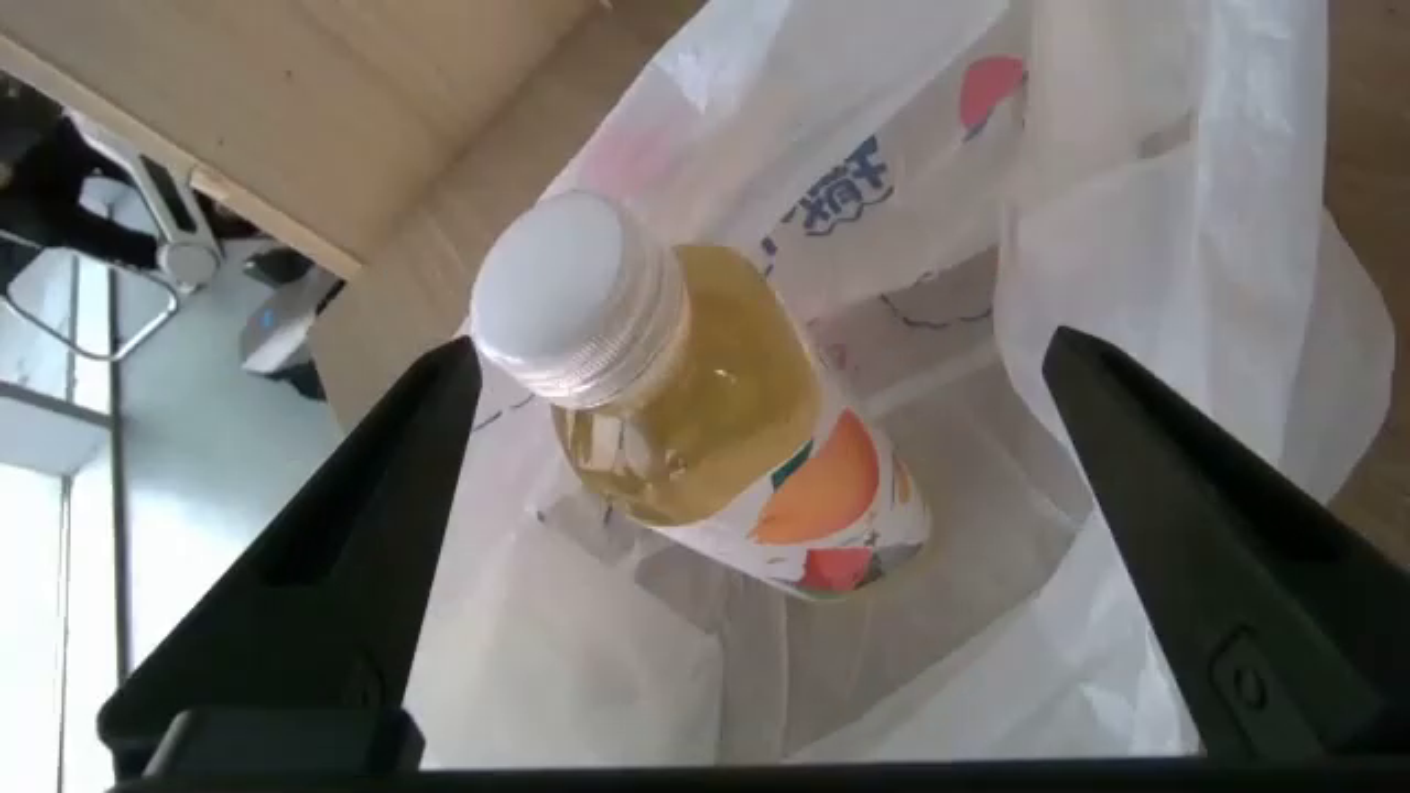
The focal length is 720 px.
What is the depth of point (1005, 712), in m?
0.212
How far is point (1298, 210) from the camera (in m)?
0.134
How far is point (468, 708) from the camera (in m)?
0.233
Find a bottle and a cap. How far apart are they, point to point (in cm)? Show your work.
Bottle: at (717, 437), depth: about 14.1 cm
Cap: at (580, 309), depth: about 12.1 cm
Gap in the image plane: about 3.2 cm
Depth gap = 14.1 - 12.1 = 2.0 cm
Straight-line distance = sqrt(gap in the image plane^2 + depth gap^2) = sqrt(3.2^2 + 2.0^2) = 3.8 cm
